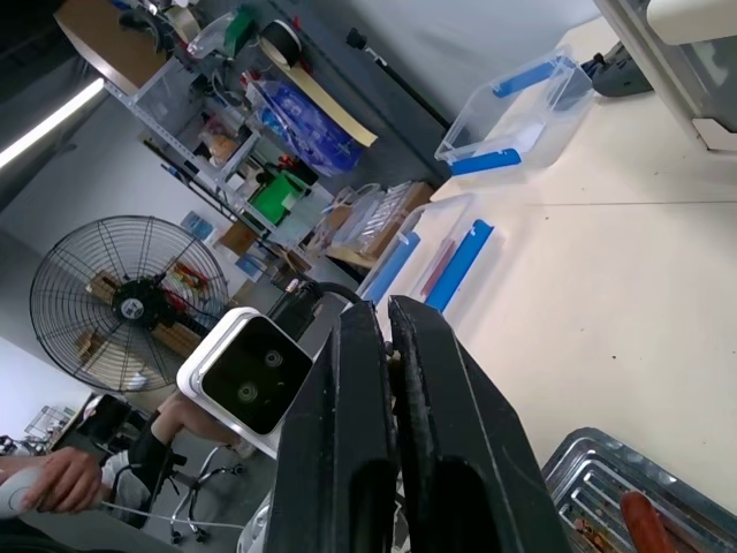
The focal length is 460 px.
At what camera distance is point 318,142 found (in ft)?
4.356

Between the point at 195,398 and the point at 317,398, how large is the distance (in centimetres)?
13.7

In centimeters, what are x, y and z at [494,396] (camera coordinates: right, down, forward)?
(2.0, 1.8, 6.7)

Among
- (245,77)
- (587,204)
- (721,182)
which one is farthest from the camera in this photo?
(245,77)

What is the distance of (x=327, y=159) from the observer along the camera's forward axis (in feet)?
4.455

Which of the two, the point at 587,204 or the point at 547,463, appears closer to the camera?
the point at 547,463

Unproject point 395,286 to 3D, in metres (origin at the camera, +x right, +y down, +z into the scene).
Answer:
(0.047, 0.013, 0.613)

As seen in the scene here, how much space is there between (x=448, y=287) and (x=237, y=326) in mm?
294

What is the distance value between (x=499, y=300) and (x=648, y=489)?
0.805 ft

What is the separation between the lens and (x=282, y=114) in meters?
1.315

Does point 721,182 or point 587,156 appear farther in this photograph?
point 587,156

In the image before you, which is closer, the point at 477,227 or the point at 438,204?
the point at 477,227

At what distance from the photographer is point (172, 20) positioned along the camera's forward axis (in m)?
1.321

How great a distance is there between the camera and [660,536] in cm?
20.3

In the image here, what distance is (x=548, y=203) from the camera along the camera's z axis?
1.605ft

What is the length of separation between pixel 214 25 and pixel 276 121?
309 mm

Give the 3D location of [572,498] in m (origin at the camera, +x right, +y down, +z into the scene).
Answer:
(0.120, 0.126, 0.253)

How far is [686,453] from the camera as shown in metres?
0.228

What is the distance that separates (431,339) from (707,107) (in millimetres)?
316

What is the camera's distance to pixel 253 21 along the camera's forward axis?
1.111 meters

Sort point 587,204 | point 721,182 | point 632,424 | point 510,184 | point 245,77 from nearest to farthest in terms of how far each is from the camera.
1. point 632,424
2. point 721,182
3. point 587,204
4. point 510,184
5. point 245,77

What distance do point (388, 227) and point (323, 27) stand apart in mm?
498

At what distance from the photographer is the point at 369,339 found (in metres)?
0.075
